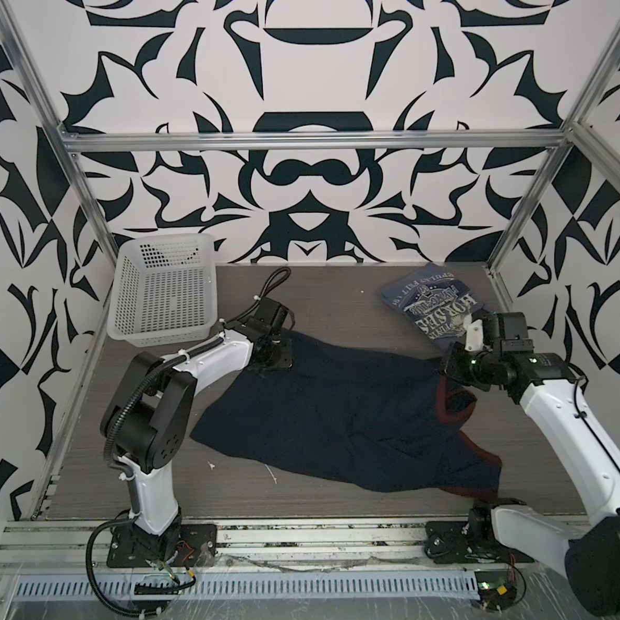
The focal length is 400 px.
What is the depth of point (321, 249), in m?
1.238
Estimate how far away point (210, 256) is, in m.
1.128
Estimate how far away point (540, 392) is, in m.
0.528
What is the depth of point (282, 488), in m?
0.833
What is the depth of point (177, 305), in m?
1.129
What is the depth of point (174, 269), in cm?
121.1
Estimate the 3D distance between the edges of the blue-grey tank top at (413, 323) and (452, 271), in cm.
22.2
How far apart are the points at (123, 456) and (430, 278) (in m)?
0.929
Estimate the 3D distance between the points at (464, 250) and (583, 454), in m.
0.874
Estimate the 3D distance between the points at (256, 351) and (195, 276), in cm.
56.5
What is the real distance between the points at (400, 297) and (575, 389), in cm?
60.2
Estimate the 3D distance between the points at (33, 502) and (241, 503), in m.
0.455
